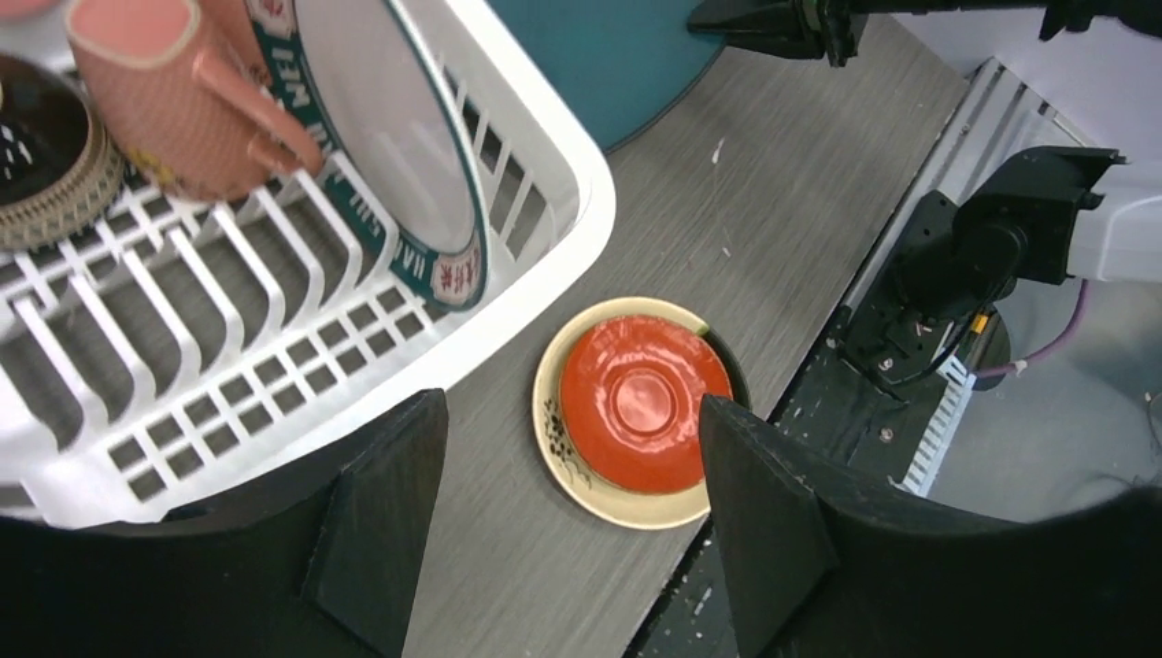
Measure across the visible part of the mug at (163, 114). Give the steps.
Physical size ≈ 7.8 cm
Opposite edges: (122, 150), (234, 53)
Size in pixels = √((234 − 122)² + (150 − 53)²) = 148 px
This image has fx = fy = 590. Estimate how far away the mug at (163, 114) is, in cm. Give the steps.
Depth = focal length × physical size ÷ size in pixels = 590 × 7.8 ÷ 148 = 31.1 cm
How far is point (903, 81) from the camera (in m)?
0.57
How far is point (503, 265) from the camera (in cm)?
37.6
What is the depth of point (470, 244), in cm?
28.1
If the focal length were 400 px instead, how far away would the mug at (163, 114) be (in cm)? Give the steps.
Depth = focal length × physical size ÷ size in pixels = 400 × 7.8 ÷ 148 = 21.1 cm
